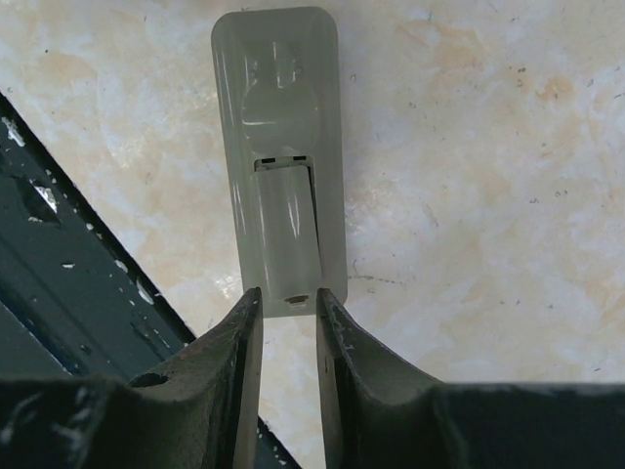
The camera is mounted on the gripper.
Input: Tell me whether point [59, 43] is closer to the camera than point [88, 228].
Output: yes
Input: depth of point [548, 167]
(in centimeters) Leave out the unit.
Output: 19.9
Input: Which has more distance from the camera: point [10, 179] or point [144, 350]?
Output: point [144, 350]
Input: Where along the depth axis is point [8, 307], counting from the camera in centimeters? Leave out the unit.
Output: 20.6
